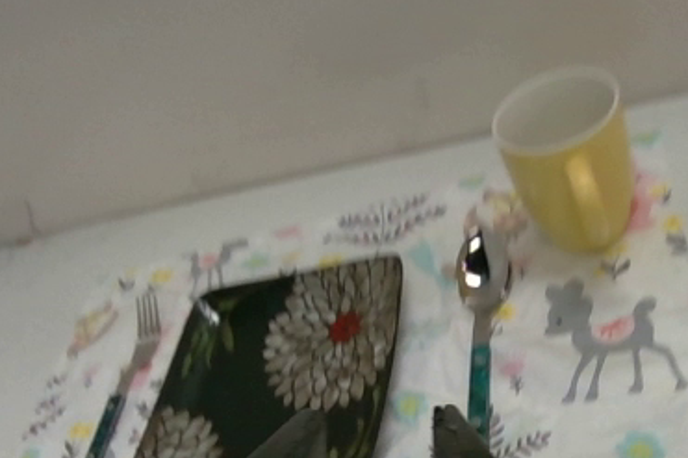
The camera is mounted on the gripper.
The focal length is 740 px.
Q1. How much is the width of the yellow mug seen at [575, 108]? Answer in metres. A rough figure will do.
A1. roughly 0.07 metres

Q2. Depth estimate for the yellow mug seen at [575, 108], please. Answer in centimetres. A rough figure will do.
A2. roughly 48 centimetres

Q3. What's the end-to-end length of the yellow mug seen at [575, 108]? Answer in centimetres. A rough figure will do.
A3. roughly 12 centimetres

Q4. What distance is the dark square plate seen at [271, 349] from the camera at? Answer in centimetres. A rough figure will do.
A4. roughly 56 centimetres

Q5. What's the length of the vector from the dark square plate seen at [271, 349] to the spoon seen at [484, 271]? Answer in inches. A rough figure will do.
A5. roughly 7 inches

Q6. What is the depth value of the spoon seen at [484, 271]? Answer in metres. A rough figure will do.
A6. roughly 0.50 metres

